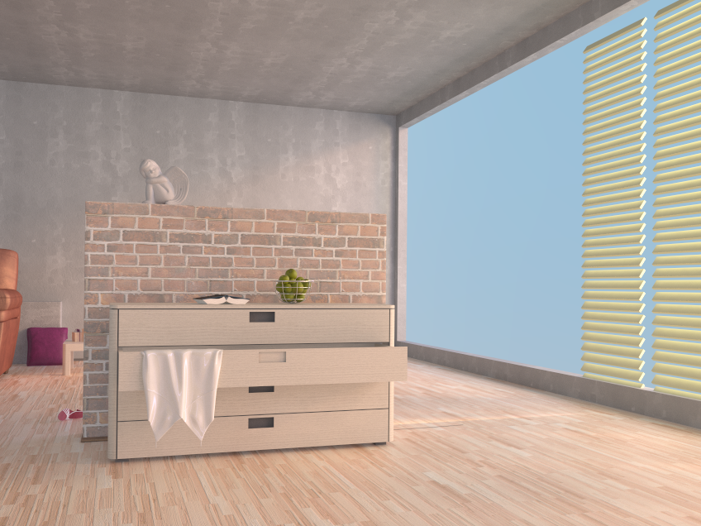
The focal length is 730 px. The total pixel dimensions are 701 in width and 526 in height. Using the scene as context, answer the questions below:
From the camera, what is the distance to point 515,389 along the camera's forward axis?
16.3 ft

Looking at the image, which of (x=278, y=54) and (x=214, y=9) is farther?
(x=278, y=54)

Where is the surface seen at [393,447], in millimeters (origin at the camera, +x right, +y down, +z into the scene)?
(184, 795, 3146)

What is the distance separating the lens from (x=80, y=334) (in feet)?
19.0

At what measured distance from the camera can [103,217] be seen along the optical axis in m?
3.27

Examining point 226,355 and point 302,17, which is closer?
point 226,355

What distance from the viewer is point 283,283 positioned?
127 inches

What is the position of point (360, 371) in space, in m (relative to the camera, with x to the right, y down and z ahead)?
(0.04, 0.43, 2.91)

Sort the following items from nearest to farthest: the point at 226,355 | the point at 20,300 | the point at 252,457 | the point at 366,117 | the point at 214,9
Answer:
1. the point at 226,355
2. the point at 252,457
3. the point at 214,9
4. the point at 20,300
5. the point at 366,117

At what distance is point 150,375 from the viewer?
8.68 feet

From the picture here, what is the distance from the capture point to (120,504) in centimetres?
231

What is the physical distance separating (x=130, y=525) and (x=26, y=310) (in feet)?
15.7

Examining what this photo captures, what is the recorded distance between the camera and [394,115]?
7636mm

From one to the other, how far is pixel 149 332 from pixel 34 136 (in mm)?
4446

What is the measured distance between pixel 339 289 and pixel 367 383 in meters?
0.61

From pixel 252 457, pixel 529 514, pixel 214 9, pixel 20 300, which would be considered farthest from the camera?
pixel 20 300

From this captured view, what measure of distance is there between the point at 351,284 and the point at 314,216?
38 cm

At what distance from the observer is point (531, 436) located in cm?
339

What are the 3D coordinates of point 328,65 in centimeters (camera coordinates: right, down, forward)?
(-18, -159, 596)

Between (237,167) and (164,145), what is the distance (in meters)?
0.70

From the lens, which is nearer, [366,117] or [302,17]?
[302,17]

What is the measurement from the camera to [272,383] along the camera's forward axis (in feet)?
9.19

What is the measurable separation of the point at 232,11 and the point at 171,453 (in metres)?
3.08
